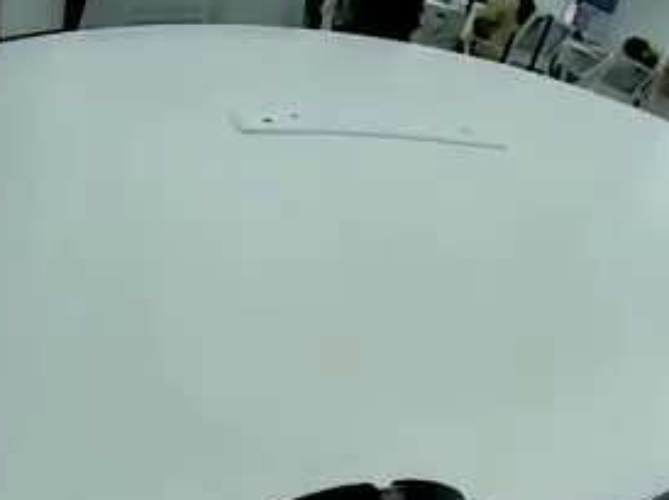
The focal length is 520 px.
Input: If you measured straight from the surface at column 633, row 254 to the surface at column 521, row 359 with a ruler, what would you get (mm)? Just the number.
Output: 232
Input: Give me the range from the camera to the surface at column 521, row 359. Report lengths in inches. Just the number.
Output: 10.2
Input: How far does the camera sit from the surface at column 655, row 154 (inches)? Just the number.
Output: 32.6
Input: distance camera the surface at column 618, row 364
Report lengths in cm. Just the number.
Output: 27.3
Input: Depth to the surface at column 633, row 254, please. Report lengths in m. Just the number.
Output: 0.411
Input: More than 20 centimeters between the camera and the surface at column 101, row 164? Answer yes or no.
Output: Yes
